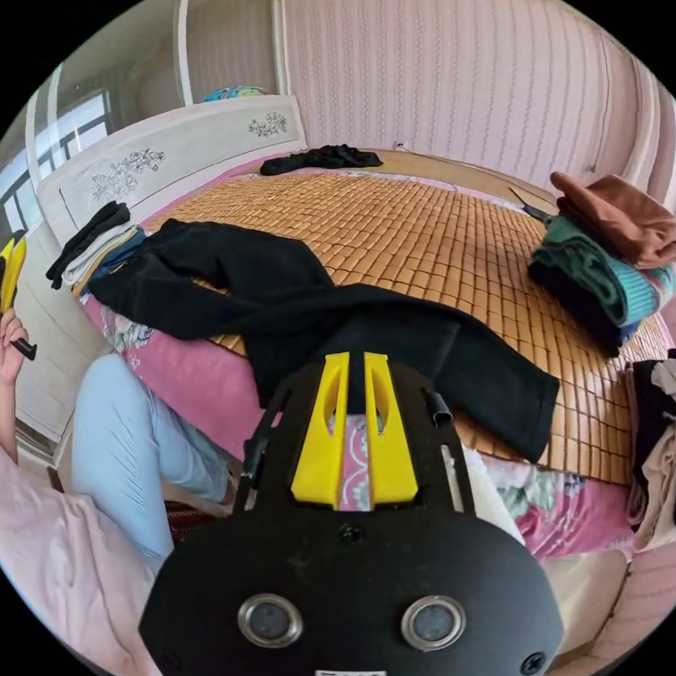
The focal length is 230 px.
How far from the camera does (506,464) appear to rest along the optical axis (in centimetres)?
18.5

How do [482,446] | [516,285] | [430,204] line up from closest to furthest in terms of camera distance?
[482,446]
[516,285]
[430,204]

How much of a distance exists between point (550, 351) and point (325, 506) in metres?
0.40

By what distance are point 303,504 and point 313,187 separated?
97.5 centimetres

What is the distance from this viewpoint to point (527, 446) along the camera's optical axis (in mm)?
181

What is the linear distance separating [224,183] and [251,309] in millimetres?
1299

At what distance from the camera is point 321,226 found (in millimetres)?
552

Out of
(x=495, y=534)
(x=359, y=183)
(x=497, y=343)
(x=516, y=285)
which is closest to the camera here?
(x=495, y=534)

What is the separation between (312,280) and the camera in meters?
0.39

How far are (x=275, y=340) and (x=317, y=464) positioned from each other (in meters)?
0.26

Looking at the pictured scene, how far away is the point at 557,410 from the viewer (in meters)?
0.21

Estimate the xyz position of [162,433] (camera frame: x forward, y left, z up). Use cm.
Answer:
(43.1, 42.5, -21.7)

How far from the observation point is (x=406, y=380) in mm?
94

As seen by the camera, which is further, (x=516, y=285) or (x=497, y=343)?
(x=516, y=285)

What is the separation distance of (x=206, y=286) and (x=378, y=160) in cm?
121.6

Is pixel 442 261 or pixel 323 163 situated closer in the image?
pixel 442 261

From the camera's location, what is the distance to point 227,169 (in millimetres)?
1274

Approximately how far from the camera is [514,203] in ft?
2.41

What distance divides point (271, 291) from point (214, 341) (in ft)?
0.39

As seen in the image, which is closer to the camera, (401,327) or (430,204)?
(401,327)

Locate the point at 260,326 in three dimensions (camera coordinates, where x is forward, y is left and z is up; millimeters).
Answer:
(309, 107, 17)

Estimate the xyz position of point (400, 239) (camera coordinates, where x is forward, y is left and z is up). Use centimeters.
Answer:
(48.1, -13.6, 22.2)

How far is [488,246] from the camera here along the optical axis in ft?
1.53
